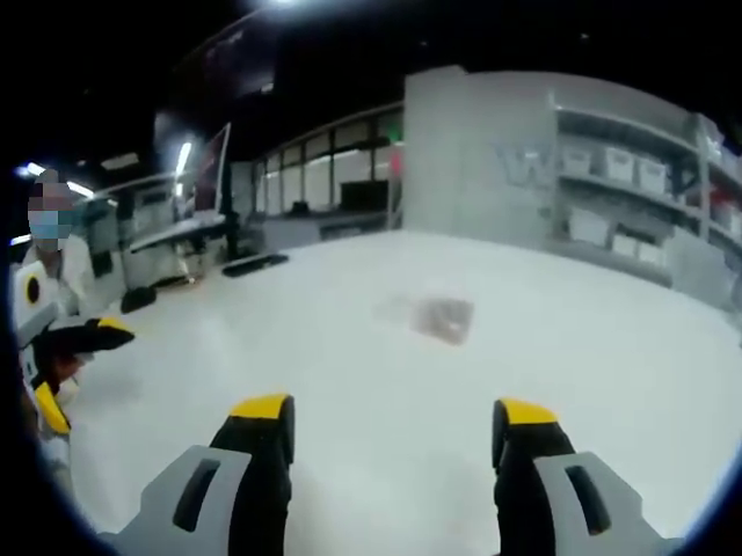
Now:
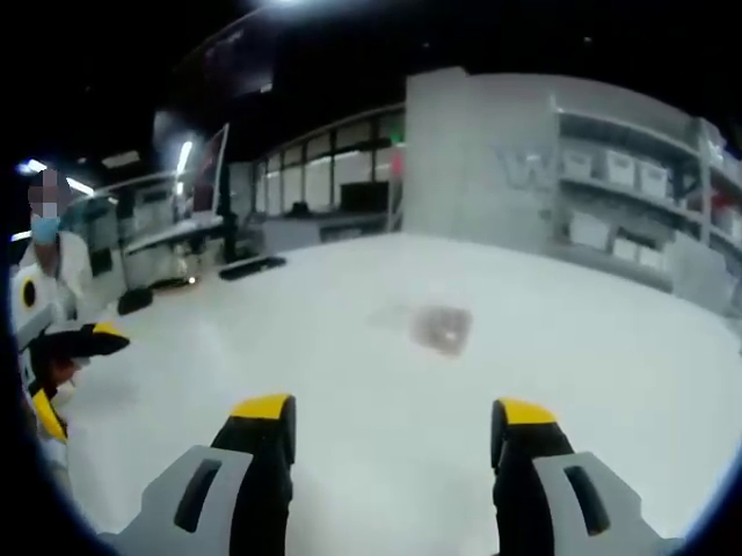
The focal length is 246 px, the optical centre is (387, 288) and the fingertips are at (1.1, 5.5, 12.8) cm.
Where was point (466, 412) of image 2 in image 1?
[467, 407]
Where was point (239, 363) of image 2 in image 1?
[243, 357]
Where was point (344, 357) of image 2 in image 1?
[347, 349]
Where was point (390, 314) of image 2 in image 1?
[390, 307]
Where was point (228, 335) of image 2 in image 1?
[231, 331]
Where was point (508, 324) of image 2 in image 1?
[508, 317]
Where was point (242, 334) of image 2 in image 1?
[245, 330]
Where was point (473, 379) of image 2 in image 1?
[475, 372]
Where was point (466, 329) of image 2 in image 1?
[468, 321]
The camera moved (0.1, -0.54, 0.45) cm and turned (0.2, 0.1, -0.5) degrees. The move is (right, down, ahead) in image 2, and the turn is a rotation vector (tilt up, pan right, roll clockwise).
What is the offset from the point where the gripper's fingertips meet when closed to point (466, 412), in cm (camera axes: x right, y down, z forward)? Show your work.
Match in image 1: (467, 407)
Lens distortion: too large to triangulate
Depth ≈ 17.3 cm
Right of the camera ≈ 6.4 cm
Down from the camera ≈ 10.1 cm
From the fingertips = (right, down, depth) - fingertips = (6.4, 10.1, 17.3) - (1.1, 5.5, 12.8) = (5.3, 4.6, 4.5) cm
Would the fingertips close on that exact spot? no
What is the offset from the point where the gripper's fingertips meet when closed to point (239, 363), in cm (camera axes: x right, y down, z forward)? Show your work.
Match in image 1: (243, 357)
Lens distortion: too large to triangulate
Depth ≈ 21.5 cm
Right of the camera ≈ -15.5 cm
Down from the camera ≈ 7.9 cm
From the fingertips = (right, down, depth) - fingertips = (-15.5, 7.9, 21.5) - (1.1, 5.5, 12.8) = (-16.6, 2.4, 8.7) cm
Would the fingertips close on that exact spot? no
